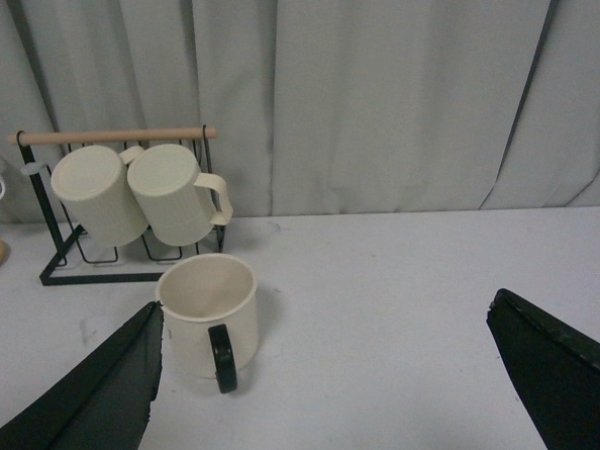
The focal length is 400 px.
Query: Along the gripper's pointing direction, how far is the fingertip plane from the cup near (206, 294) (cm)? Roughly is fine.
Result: about 26 cm
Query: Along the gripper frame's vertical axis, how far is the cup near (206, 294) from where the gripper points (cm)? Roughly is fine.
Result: 23 cm down
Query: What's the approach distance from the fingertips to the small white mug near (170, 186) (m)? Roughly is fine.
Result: about 0.29 m
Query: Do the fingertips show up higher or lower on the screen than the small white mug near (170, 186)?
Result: lower
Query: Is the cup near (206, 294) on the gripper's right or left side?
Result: left
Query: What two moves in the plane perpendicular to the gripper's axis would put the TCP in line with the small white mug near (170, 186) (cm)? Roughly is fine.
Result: 12 cm left / 11 cm down
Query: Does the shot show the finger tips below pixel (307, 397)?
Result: no
